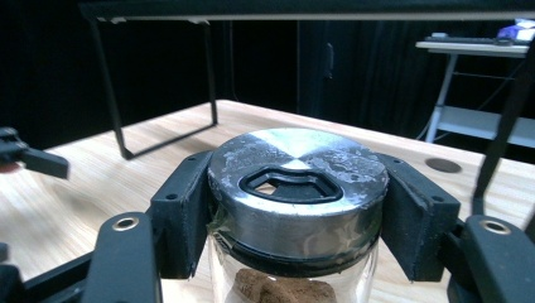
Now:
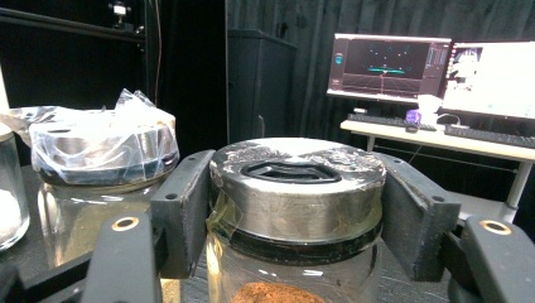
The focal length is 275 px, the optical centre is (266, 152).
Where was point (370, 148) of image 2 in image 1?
[448, 75]
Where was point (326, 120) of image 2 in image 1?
[398, 52]
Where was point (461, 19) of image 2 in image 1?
out of view
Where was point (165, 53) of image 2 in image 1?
out of view
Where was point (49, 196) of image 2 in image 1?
out of view
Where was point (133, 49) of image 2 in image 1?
out of view
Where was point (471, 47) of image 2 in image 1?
out of view
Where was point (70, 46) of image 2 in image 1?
out of view
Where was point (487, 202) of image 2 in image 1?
out of view
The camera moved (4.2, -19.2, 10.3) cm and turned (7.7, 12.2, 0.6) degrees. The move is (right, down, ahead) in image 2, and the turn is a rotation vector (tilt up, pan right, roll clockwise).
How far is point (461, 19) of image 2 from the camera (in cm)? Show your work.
Match in image 1: out of view, so can't triangulate
Depth ~ 150.9 cm
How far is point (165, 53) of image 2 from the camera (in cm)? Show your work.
Match in image 1: out of view, so can't triangulate
Depth ~ 133.9 cm
